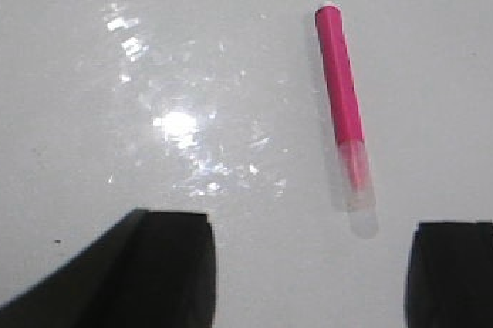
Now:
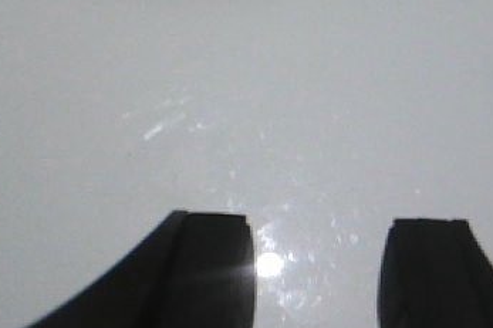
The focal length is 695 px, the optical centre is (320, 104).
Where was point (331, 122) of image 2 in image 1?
[227, 78]
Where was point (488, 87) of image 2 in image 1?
[401, 30]
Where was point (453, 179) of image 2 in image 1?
[363, 145]
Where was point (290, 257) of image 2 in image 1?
hidden
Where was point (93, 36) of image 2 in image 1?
out of view
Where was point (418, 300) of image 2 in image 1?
on the gripper
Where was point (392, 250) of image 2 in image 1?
on the gripper
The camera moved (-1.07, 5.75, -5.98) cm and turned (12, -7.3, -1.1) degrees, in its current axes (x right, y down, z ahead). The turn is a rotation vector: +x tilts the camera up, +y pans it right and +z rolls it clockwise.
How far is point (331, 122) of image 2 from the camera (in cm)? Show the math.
In image 1: (227, 78)
Lens distortion: small
Corrected for the turn = (227, 78) rotated by (-12, 7.3, 1.1) degrees = (315, 224)
Parallax in y = 224 − 122 = 102 px
Pixels from centre = 224 − 104 = 120 px
Depth = (focal length × move down − pixels from centre × move ahead) / parallax = (695 × 5.75 − 120 × (-5.98)) / 102 = (3996.25 − (-717.6)) / 102 = 4713.85 / 102 = 46.2 cm
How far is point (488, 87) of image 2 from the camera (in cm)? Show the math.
In image 1: (401, 30)
Lens distortion: small
Corrected for the turn = (401, 30) rotated by (-12, 7.3, 1.1) degrees = (493, 179)
Parallax in y = 179 − 87 = 92 px
Pixels from centre = 179 − 104 = 75 px
Depth = (focal length × move down − pixels from centre × move ahead) / parallax = (695 × 5.75 − 75 × (-5.98)) / 92 = (3996.25 − (-448.5)) / 92 = 4444.75 / 92 = 48.3 cm
